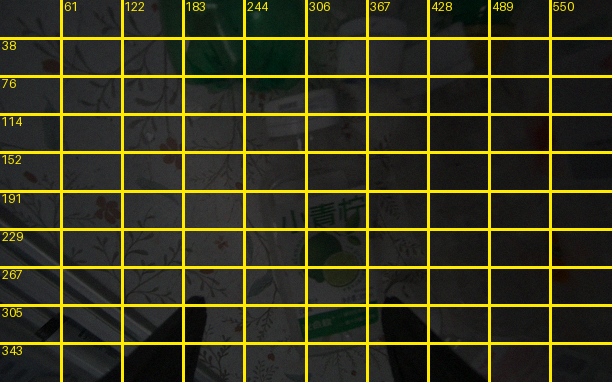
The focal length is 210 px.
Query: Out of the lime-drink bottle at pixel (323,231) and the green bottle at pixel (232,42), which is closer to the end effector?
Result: The lime-drink bottle
